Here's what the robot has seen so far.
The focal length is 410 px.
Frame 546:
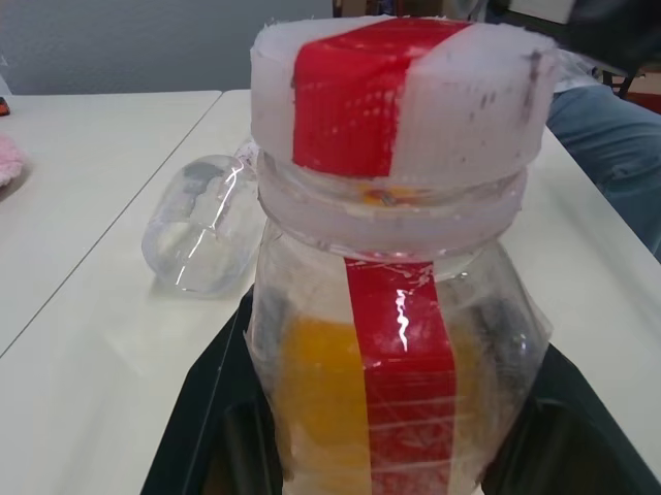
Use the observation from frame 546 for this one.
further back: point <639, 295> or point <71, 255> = point <71, 255>
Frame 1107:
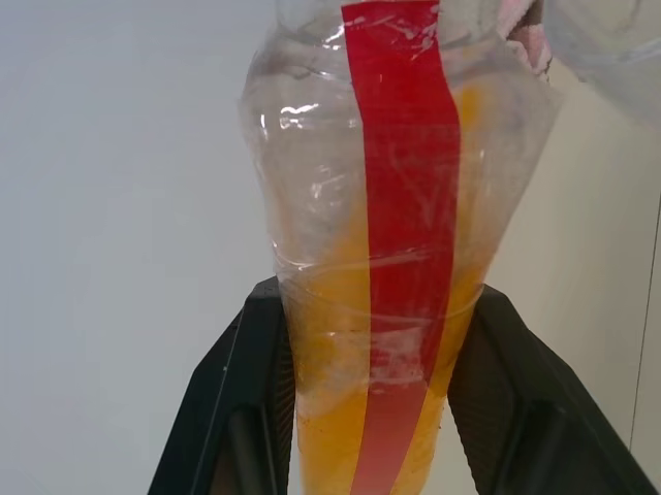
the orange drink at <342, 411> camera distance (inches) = 3.1
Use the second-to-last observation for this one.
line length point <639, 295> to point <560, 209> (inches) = 3.7
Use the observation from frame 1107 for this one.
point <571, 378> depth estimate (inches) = 2.5
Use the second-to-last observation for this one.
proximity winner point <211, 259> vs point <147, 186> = point <211, 259>
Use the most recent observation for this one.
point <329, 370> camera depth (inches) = 2.9
